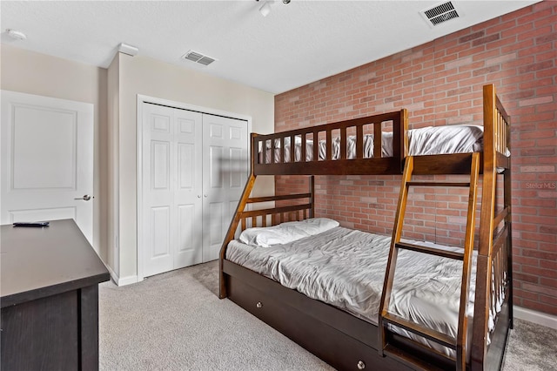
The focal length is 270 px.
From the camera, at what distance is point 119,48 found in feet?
8.87

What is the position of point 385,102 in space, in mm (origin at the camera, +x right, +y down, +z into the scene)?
(1201, -928, 2996)

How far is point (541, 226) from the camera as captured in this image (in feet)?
6.86

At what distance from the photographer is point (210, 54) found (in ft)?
9.65

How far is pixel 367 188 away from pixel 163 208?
243 cm

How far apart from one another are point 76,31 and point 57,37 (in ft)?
0.82

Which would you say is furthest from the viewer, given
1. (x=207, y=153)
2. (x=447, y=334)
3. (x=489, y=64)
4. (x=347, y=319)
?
(x=207, y=153)

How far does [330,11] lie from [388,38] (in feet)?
2.48

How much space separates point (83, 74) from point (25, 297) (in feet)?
10.4

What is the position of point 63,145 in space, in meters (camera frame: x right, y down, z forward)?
(-2.32, -0.44, 2.90)

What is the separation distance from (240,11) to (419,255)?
96.6 inches

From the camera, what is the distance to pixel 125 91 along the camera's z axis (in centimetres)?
286

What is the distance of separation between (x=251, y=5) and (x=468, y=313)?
2456mm

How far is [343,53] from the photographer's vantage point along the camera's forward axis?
289cm

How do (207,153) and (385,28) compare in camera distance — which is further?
(207,153)

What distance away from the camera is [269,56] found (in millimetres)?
2980

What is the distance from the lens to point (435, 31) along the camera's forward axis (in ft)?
8.14

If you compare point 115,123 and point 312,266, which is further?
point 115,123

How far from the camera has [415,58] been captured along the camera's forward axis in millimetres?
2762

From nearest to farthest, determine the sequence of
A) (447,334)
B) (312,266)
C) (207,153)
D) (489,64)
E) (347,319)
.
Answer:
1. (447,334)
2. (347,319)
3. (312,266)
4. (489,64)
5. (207,153)

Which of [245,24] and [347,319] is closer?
[347,319]

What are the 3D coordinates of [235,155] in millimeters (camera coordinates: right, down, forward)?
(-623, -434, 3877)

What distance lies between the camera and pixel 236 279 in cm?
245
